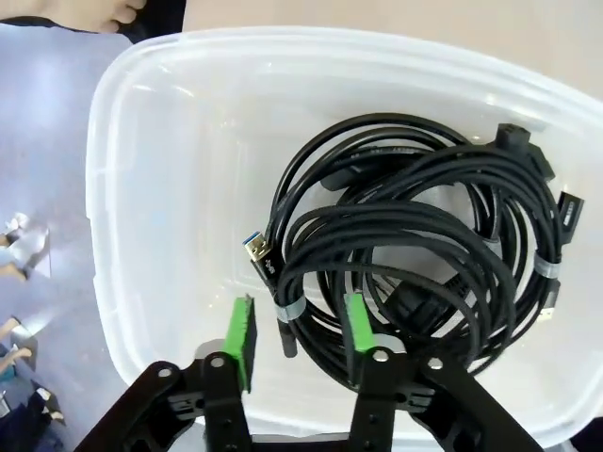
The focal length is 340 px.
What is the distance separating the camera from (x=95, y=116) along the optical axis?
13.9 centimetres

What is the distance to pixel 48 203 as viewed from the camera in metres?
1.336

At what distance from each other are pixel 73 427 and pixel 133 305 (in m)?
2.789

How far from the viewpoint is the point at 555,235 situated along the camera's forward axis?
0.562ft

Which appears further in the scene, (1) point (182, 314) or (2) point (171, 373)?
(1) point (182, 314)

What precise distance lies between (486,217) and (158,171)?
0.202m

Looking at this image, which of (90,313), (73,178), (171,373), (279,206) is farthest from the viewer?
(90,313)

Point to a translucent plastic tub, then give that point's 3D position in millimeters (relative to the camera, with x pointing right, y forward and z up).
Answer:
[123,187], at (-96, 167, 24)

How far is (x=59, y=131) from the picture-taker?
1.222 metres

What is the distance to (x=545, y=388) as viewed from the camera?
27.7 centimetres

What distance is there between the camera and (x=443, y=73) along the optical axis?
0.403ft

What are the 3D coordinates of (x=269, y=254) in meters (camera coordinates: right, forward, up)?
(-0.018, 0.198, -0.013)

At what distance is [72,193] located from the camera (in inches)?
51.06

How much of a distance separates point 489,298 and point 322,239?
0.356 ft

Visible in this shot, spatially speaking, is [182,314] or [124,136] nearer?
[124,136]

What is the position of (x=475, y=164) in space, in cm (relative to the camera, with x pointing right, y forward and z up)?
(9.3, 16.4, 3.6)

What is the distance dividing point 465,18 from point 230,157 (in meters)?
0.207

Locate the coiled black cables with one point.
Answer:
(424, 254)

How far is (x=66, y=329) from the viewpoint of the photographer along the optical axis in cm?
155.0
